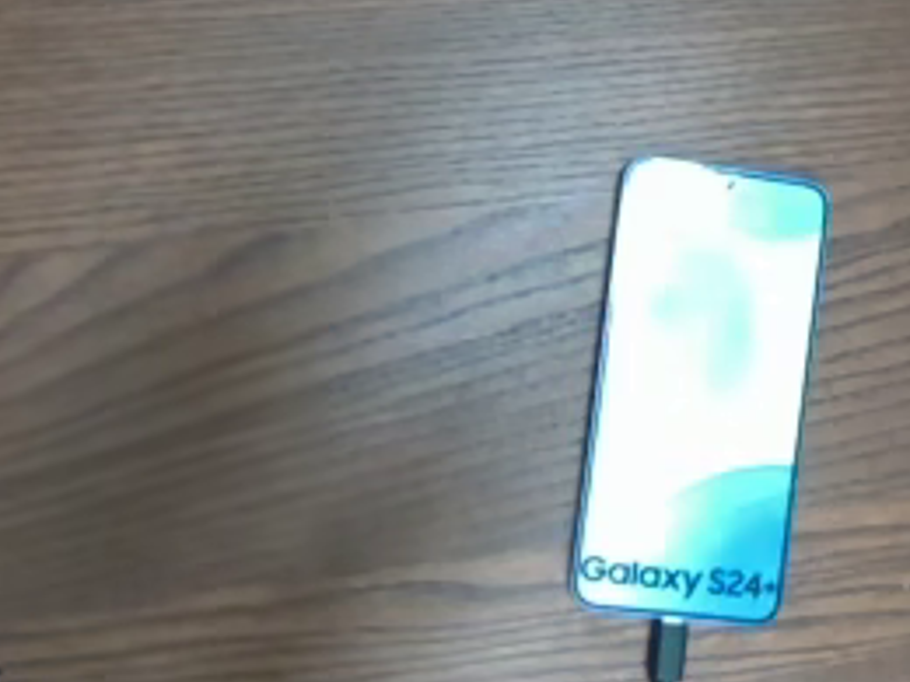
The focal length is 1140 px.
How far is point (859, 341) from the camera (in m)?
0.42
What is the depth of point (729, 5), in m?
0.41
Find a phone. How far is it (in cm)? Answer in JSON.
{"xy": [719, 229], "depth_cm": 40.2}
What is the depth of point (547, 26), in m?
0.40
